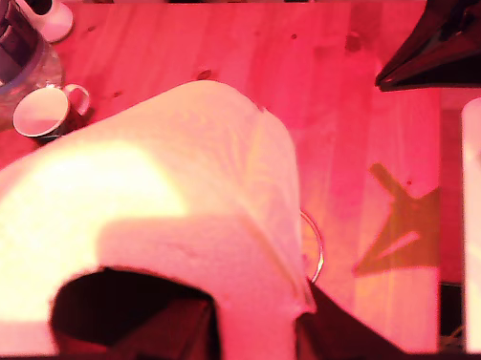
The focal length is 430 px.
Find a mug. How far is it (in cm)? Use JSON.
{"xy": [51, 111], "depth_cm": 62.6}
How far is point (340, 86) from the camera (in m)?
0.626
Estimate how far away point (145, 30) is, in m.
0.756
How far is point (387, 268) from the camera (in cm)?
50.1
